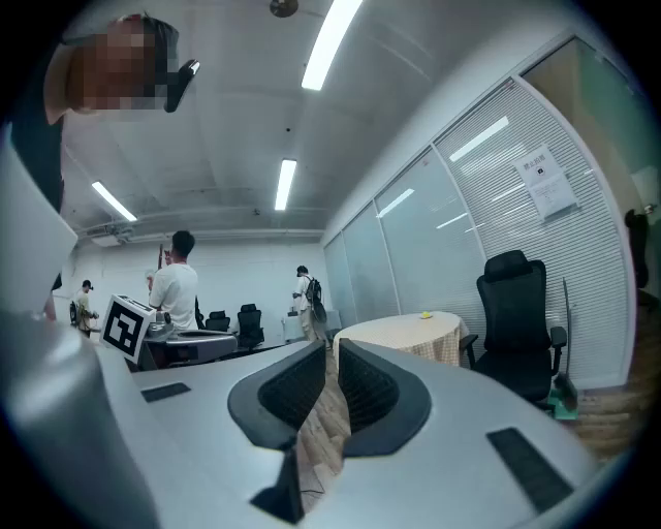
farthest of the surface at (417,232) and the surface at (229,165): the surface at (229,165)
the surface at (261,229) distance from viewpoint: 10.8 ft
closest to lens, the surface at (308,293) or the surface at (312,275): the surface at (308,293)
